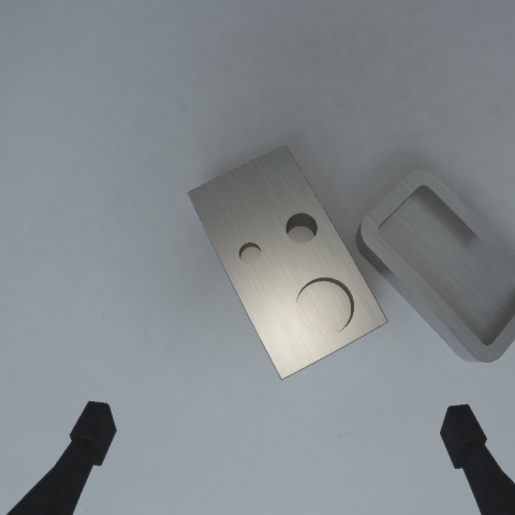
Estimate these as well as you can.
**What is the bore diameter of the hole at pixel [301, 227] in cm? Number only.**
1.3

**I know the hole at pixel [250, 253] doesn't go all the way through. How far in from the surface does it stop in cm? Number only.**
0.7

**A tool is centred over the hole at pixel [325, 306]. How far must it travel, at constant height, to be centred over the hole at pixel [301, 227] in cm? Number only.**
3.3

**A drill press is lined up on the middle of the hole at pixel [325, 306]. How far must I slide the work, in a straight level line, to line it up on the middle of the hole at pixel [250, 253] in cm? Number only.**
3.7

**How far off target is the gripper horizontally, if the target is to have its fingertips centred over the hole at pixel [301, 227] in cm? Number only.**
7.4

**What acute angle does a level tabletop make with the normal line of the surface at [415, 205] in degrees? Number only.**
90

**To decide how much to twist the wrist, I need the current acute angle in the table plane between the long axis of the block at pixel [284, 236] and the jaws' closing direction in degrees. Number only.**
62

